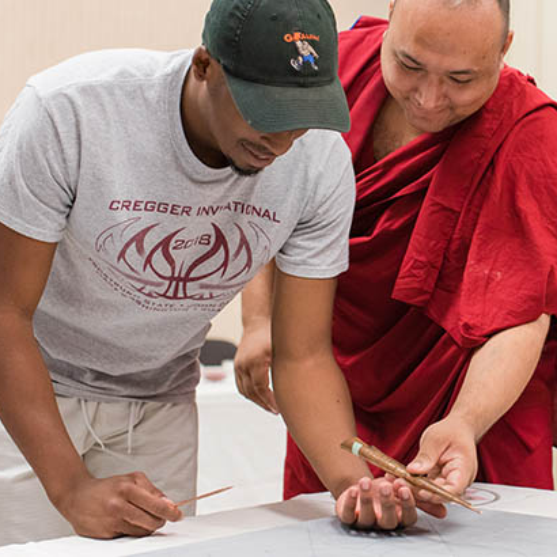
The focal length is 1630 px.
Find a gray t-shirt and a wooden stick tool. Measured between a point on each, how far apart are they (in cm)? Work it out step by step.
Gray t-shirt: pixel (147, 222), depth ≈ 270.6 cm
Wooden stick tool: pixel (401, 470), depth ≈ 268.8 cm
Difference across the image ≈ 59.0 cm
Depth difference = 270.6 - 268.8 = 1.8 cm
Distance = √(difference across the image² + depth difference²) = √(59.0² + 1.8²) = 59.0 cm
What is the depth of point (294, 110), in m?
2.527
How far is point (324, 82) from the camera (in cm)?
258.2
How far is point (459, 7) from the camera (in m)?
2.887
